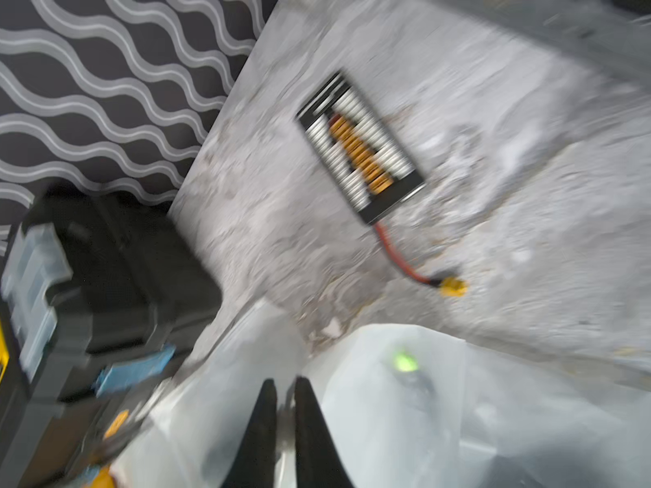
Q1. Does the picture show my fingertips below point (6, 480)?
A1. No.

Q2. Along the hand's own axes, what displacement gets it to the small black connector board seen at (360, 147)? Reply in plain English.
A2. Reaching the small black connector board seen at (360, 147) means the fingers travel 6.9 cm to the right, 4.2 cm up and 22.3 cm forward.

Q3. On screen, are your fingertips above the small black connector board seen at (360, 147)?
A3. No.

